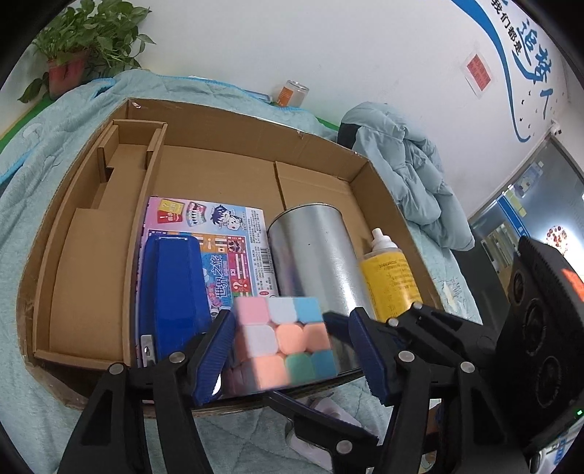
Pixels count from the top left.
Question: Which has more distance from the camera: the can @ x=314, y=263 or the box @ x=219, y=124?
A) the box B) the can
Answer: A)

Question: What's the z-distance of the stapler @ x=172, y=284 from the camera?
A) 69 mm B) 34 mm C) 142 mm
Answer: C)

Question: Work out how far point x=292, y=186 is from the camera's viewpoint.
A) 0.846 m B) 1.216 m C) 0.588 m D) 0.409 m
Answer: D)

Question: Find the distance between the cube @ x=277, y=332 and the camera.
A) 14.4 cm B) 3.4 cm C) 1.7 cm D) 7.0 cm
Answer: A)

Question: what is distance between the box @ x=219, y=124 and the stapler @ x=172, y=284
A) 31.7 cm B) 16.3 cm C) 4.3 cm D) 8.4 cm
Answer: A)

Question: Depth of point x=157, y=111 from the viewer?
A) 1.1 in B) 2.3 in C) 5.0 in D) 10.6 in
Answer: D)

